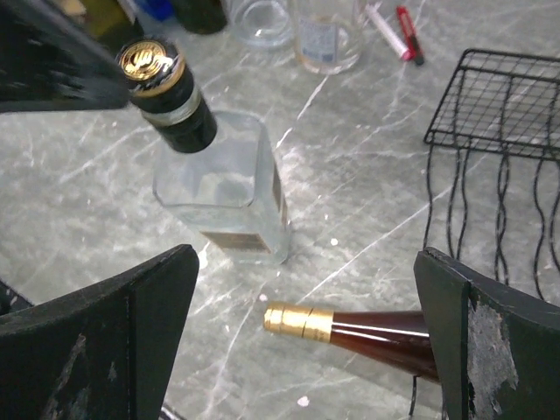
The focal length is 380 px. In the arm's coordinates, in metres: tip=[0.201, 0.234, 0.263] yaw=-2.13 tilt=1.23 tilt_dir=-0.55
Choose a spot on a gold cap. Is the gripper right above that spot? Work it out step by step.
Gold cap: at (301, 321)
Where the gripper would land: (321, 309)
Gap right in the picture ≈ -0.018 m
Gap up in the picture ≈ -0.011 m
Picture right, in the arm's axes = (cos(yaw), sin(yaw)) = (cos(-2.13), sin(-2.13)) = (-0.531, -0.848)
Picture up, in the arm's axes = (-sin(yaw), cos(yaw)) = (0.848, -0.531)
Move = gap right * picture right + gap up * picture up = -0.018 * (-0.531, -0.848) + (-0.011) * (0.848, -0.531) = (0.000, 0.021) m
Goal = tip + move = (0.201, 0.234) + (0.000, 0.021) = (0.201, 0.255) m
Distance to move = sqrt(0.000^2 + 0.021^2) = 0.021 m
Lined up (within 0.02 m)? 0.021 >= 0.02, so no
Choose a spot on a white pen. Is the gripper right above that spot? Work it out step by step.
White pen: at (396, 44)
Where the gripper would land: (321, 309)
Gap right in the picture ≈ 0.094 m
Gap up in the picture ≈ 0.332 m
Picture right, in the arm's axes = (cos(yaw), sin(yaw)) = (cos(-2.13), sin(-2.13)) = (-0.531, -0.848)
Picture up, in the arm's axes = (-sin(yaw), cos(yaw)) = (0.848, -0.531)
Move = gap right * picture right + gap up * picture up = 0.094 * (-0.531, -0.848) + 0.332 * (0.848, -0.531) = (0.232, -0.256) m
Goal = tip + move = (0.201, 0.234) + (0.232, -0.256) = (0.433, -0.022) m
Distance to move = sqrt(0.232^2 + (-0.256)^2) = 0.345 m
Lined up (within 0.02 m)? 0.345 >= 0.02, so no
